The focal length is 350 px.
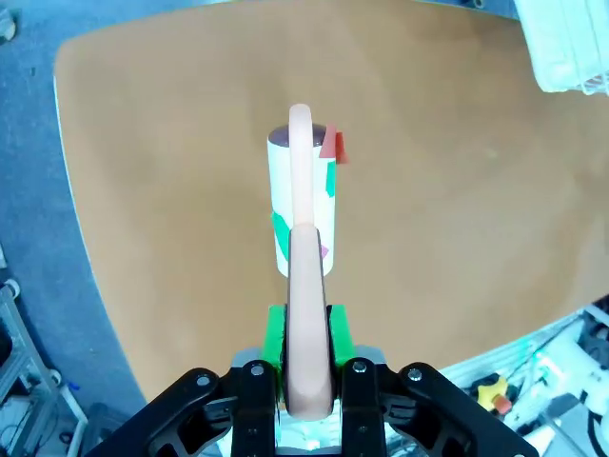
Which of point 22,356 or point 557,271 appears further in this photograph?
point 22,356

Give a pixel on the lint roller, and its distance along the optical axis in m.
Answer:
[302,194], 0.167 m

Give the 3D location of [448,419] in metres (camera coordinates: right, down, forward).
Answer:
(0.042, 0.054, 0.085)

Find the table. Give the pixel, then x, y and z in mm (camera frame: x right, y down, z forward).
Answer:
(428,237), at (177, 5, 471)

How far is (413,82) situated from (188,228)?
0.339 meters

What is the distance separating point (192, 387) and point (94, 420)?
170.5cm

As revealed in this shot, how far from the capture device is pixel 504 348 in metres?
0.707

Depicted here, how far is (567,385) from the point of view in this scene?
2.157 ft

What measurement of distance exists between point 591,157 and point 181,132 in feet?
2.367

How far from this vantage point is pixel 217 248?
0.418m

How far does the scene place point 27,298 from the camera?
3.485 feet

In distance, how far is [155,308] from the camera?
0.427 metres

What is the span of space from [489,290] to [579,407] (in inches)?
39.91

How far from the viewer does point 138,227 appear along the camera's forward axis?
0.391 m

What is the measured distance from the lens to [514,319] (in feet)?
1.853

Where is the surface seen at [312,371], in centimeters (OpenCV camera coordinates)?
(0.3, 4.8, 11.3)

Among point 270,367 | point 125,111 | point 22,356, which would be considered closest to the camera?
point 270,367

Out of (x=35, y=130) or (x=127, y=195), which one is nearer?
(x=127, y=195)

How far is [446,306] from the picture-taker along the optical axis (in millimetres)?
515
